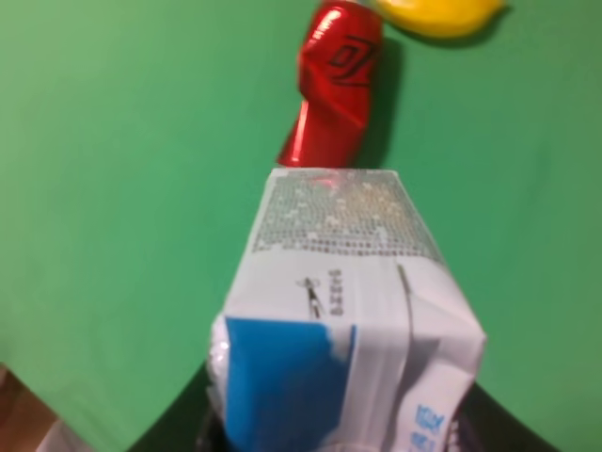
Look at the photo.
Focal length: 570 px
Work out which of the spot at <555, 434> and the spot at <262, 167> is closer to the camera.
Answer:
the spot at <555, 434>
How far into the scene is the spot at <39, 106>, counting from the camera? No need to be exact.
Answer:
53cm
How far is the spot at <261, 36> from where the picture was taken? No need to be exact.
Answer:
47cm
